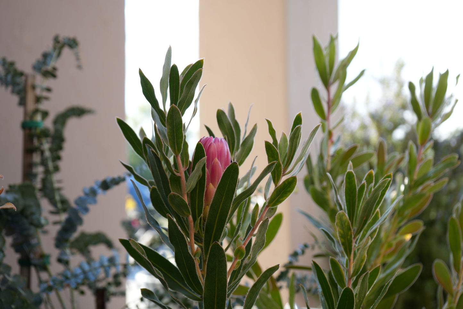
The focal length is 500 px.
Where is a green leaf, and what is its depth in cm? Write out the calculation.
Position in the image: (220, 206)
Endpoints: (206, 255), (235, 163)
Size in the image = sqrt((235 - 206)**2 + (255 - 163)**2) = 96 px
Actual size ~ 10.7 cm
Distance = focal length * actual size / size in the image = 500 * 10.7 / 96 = 55.7 cm
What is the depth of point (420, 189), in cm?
95.1
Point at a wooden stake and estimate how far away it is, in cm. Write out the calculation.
Position in the image: (28, 156)
Endpoints: (27, 286), (30, 74)
Size in the image = sqrt((30 - 27)**2 + (286 - 74)**2) = 212 px
Actual size ~ 49.1 cm
Distance = focal length * actual size / size in the image = 500 * 49.1 / 212 = 115.8 cm
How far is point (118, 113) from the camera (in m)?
1.649
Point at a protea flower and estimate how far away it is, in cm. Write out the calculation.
Position in the image: (214, 165)
Endpoints: (205, 216), (218, 137)
Size in the image = sqrt((218 - 205)**2 + (216 - 137)**2) = 80 px
Actual size ~ 9.6 cm
Distance = focal length * actual size / size in the image = 500 * 9.6 / 80 = 60.0 cm
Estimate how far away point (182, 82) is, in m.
0.588
